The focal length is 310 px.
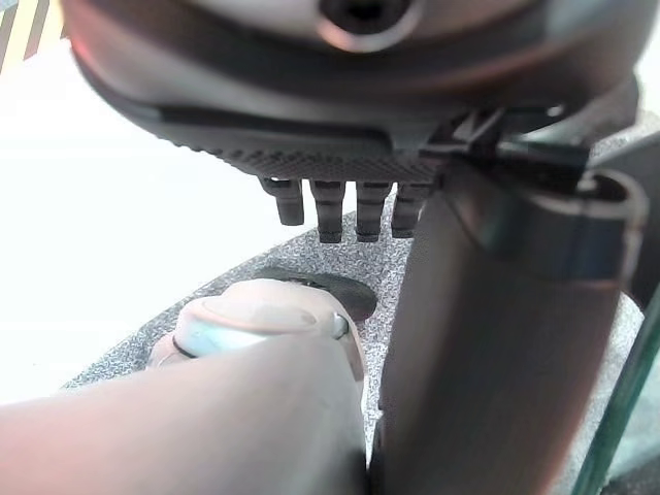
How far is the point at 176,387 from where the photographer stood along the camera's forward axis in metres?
0.109

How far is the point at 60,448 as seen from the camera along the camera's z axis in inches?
2.99

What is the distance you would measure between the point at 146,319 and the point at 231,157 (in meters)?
0.528

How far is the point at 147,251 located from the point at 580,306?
0.563 m

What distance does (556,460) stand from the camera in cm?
7.2

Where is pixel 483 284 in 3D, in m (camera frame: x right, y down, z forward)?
(0.028, 0.005, 0.063)

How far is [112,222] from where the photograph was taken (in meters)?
0.485

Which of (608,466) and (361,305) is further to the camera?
(361,305)

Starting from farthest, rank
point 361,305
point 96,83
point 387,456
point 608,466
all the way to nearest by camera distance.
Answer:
point 361,305 > point 608,466 > point 387,456 > point 96,83

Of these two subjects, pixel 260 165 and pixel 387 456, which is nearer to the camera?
pixel 260 165

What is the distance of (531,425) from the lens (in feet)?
0.223

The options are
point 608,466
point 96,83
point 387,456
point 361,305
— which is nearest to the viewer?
point 96,83

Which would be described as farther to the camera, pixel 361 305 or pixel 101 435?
pixel 361 305

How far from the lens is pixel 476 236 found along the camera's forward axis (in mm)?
61

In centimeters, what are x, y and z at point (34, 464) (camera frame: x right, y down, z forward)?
(-7.2, 4.7, 7.0)

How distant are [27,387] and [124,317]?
182 mm

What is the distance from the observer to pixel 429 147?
61mm

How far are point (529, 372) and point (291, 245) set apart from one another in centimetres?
47.7

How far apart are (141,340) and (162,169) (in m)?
0.272

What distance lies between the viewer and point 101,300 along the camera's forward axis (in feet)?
1.585

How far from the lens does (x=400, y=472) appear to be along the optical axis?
8.9 cm

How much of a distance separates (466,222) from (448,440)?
0.174 ft

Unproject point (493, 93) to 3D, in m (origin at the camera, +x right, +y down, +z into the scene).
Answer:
(0.024, -0.027, 0.051)
